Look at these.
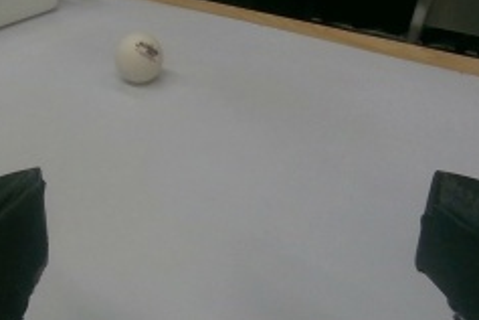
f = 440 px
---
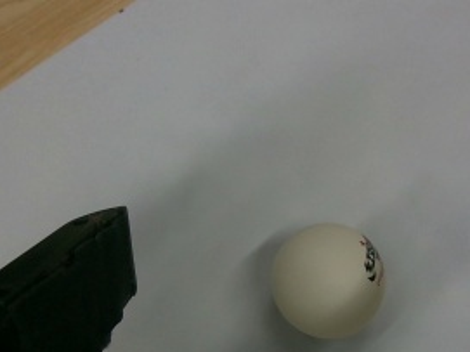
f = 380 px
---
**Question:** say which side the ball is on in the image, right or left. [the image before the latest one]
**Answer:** left

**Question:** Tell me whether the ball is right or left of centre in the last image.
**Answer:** right

